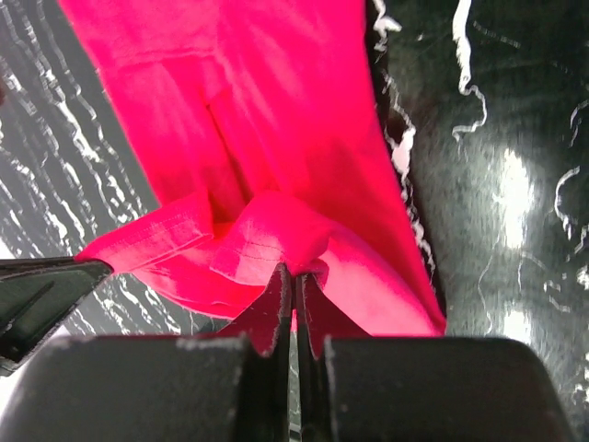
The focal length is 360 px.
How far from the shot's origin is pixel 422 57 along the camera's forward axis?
0.18m

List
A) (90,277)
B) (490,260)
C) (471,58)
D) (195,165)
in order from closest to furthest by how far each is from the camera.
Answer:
(471,58) → (490,260) → (90,277) → (195,165)

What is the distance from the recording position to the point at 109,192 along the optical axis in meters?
0.39

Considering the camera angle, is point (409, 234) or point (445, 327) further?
point (445, 327)

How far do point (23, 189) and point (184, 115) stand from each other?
14.34 inches

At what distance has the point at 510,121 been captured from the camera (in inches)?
7.10

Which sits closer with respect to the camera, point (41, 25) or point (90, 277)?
point (90, 277)

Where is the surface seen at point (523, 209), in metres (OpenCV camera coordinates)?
(0.126, -0.009, 0.199)

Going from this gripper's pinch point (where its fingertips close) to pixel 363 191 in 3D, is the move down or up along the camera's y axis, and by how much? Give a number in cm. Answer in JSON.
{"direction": "up", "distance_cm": 4.1}

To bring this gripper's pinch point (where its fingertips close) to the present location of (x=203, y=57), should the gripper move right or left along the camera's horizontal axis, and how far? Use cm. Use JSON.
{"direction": "left", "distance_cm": 6.0}

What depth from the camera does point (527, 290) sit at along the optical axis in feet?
0.73

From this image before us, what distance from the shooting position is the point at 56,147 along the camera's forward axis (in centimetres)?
39.2

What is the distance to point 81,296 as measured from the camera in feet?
0.82

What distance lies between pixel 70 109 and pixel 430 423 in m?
0.41

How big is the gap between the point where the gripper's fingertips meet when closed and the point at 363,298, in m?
0.10

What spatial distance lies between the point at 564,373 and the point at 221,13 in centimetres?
32.0

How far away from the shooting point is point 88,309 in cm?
60.9

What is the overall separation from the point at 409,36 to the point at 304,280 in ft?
0.46

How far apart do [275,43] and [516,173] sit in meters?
0.15

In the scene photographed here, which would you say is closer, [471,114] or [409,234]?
[471,114]

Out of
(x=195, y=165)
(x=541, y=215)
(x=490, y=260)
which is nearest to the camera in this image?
(x=541, y=215)

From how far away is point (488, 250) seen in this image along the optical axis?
0.726ft

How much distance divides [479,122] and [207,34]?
0.550ft

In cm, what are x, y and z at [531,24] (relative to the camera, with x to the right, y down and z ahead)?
(10.3, -8.9, 15.8)

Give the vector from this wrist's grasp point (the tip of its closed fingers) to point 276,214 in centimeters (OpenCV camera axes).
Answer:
(-1.0, -2.5, 4.2)

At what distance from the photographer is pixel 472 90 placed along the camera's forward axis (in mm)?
181

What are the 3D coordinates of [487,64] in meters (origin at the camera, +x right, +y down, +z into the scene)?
(0.092, -0.078, 0.173)
